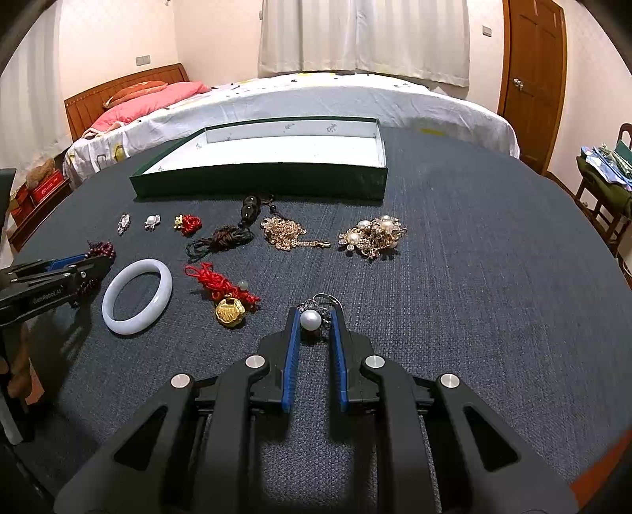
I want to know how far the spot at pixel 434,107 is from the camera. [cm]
47.0
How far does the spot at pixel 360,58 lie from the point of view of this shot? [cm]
137.8
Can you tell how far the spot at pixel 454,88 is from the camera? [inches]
54.2
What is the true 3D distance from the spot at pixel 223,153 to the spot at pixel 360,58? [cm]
174.1
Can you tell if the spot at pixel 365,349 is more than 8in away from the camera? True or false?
false
